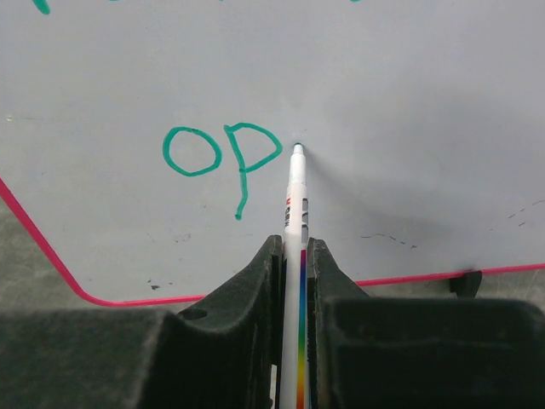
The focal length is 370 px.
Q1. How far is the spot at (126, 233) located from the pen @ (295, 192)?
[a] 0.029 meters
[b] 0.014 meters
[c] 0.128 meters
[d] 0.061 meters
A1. [c] 0.128 meters

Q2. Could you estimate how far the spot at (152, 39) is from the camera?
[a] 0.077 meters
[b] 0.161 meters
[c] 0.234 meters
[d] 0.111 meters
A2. [b] 0.161 meters

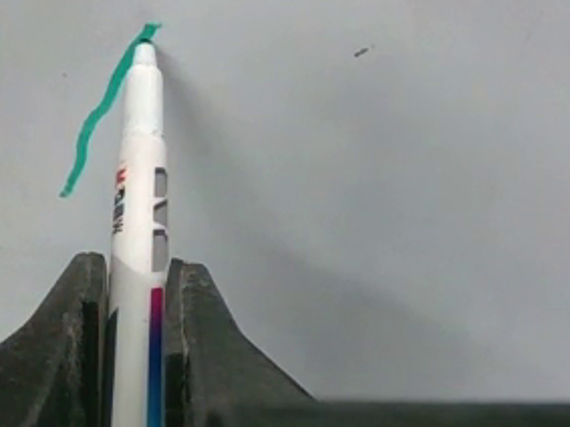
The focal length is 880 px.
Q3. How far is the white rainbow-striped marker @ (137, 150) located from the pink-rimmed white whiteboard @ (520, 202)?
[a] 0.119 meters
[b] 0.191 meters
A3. [a] 0.119 meters

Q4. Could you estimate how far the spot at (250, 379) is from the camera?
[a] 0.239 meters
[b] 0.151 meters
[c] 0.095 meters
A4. [c] 0.095 meters

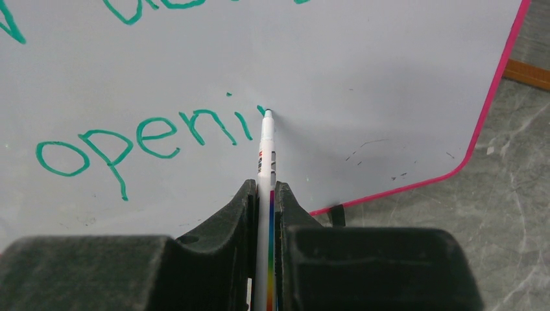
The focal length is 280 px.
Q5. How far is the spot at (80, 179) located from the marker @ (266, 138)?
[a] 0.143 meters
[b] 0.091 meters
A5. [a] 0.143 meters

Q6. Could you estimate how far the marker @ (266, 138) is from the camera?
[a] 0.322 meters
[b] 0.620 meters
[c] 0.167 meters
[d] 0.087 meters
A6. [c] 0.167 meters

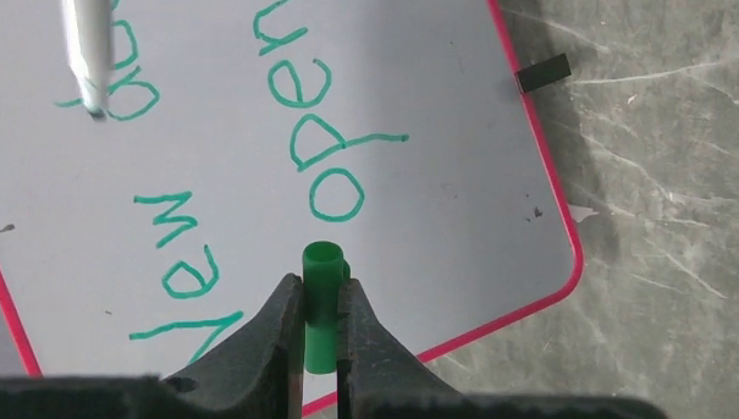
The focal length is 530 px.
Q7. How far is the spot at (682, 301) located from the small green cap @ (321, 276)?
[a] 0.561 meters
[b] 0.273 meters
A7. [b] 0.273 meters

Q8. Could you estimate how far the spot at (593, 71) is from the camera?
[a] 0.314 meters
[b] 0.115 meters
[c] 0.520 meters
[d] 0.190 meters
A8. [a] 0.314 meters

